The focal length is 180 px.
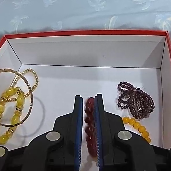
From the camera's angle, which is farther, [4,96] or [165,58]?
[4,96]

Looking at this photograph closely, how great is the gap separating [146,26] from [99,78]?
0.328 feet

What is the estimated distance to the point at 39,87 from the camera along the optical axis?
9.97 inches

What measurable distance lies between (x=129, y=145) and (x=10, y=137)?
0.607 feet

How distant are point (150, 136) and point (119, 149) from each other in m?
0.122

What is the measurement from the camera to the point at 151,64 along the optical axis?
228 millimetres

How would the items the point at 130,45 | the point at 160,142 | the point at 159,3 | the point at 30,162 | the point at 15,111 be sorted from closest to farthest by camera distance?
the point at 30,162 → the point at 160,142 → the point at 130,45 → the point at 15,111 → the point at 159,3

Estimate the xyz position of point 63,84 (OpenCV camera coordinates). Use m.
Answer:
(-0.031, -0.002, 0.249)

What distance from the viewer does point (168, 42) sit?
0.176m

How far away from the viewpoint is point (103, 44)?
8.57 inches

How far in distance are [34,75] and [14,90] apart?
0.132 feet

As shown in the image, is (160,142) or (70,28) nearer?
(160,142)

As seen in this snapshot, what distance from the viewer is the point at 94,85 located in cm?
23.8

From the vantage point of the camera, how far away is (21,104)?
0.238 m

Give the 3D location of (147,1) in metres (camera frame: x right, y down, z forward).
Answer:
(0.108, -0.143, 0.271)

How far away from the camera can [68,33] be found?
217 millimetres

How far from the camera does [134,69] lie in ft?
0.783

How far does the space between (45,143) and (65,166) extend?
1.4 centimetres

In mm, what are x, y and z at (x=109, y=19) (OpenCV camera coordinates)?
(36, -100, 258)

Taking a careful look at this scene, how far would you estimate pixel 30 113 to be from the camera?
23.0 cm

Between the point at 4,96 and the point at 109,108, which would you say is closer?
the point at 109,108

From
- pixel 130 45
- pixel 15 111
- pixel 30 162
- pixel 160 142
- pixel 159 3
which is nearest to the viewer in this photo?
pixel 30 162
